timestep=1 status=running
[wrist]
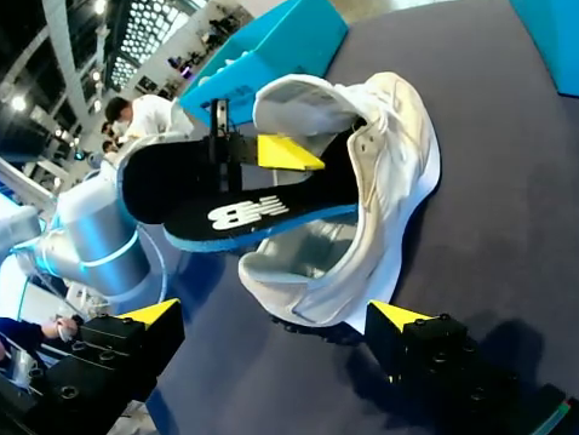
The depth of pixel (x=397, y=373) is 7.4 cm.
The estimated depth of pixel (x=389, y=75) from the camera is 23.8 cm.
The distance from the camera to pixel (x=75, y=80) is 447.9 cm.
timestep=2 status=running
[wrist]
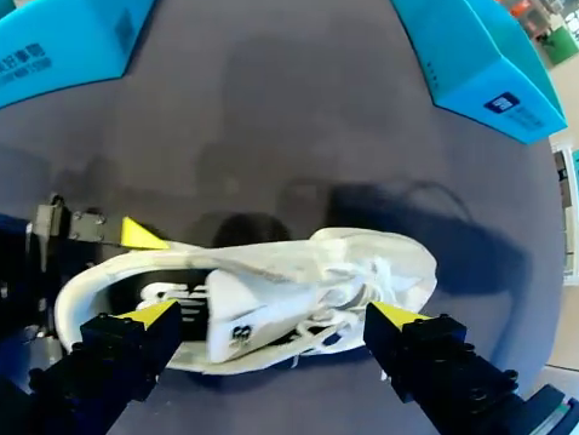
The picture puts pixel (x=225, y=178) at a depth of 22.4 cm.
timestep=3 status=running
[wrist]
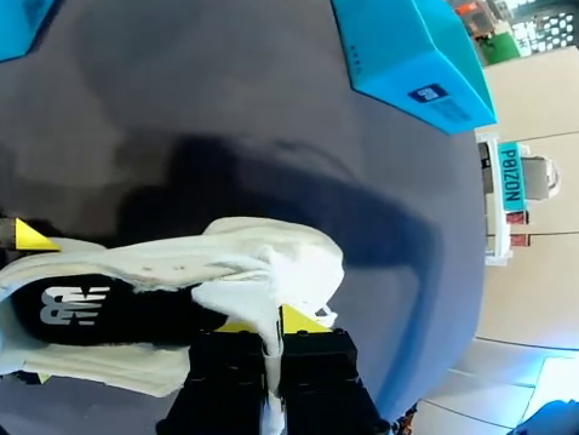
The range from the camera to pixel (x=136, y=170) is 18.1 cm.
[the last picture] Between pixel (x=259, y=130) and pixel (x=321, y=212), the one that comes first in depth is pixel (x=259, y=130).
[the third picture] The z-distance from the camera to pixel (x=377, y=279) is 33.4 cm.
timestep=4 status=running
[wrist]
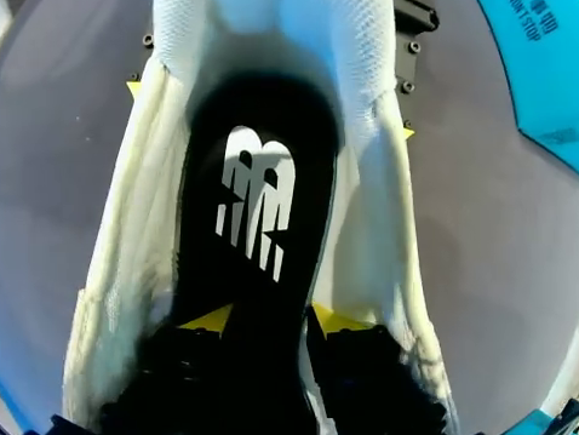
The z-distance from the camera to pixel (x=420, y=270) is 14.7 cm.
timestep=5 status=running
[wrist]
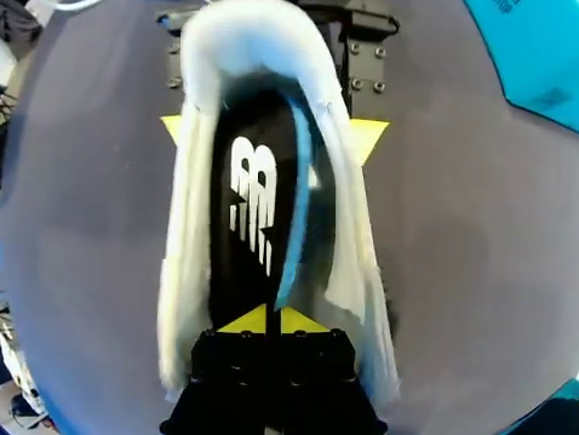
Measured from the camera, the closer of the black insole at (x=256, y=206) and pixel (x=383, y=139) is the black insole at (x=256, y=206).
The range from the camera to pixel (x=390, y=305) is 16.7 cm.
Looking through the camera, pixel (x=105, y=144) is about 17.5 cm away.
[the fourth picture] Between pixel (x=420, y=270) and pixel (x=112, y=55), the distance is 26.6 cm.
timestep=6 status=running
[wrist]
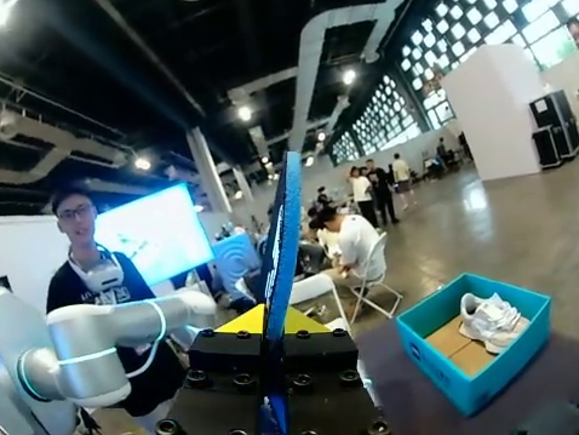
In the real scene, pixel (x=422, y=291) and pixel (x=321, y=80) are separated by 638.2 cm, point to point.
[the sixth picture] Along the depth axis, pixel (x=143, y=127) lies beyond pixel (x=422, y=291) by 302.2 cm.
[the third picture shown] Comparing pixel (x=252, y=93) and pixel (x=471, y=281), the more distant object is pixel (x=471, y=281).
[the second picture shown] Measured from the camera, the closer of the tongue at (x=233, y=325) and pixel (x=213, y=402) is the tongue at (x=233, y=325).
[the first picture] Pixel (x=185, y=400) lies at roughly 28.5 cm from the camera.
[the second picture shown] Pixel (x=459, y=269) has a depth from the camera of 27.9 cm.
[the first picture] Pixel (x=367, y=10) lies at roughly 225.4 cm from the camera.
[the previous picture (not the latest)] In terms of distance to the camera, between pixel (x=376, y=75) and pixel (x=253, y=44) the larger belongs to pixel (x=376, y=75).
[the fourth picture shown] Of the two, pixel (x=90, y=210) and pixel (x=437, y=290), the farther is pixel (x=437, y=290).
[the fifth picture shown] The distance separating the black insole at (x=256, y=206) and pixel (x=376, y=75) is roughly 9.1 cm.
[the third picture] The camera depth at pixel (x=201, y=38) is 20.8 cm.
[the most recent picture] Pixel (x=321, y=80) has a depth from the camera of 660.2 cm.
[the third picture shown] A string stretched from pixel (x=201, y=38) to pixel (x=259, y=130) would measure 12.3 cm.
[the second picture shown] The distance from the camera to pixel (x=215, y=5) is 24.4 cm.
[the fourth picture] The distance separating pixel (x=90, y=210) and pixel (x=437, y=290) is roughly 23.7 cm.
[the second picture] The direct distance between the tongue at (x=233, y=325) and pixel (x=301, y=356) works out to 14.6 cm.
